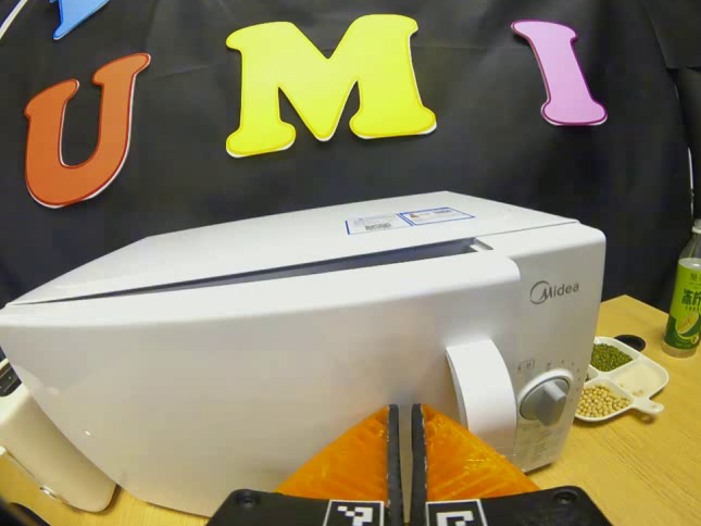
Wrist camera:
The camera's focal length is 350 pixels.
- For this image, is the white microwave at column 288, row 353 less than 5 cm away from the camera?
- no
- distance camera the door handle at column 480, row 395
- roughly 12.1 cm
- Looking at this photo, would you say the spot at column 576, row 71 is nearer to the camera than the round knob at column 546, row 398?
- no
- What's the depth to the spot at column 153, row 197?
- roughly 51.7 cm
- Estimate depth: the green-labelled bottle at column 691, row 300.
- roughly 26.7 cm
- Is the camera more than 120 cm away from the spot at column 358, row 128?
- no
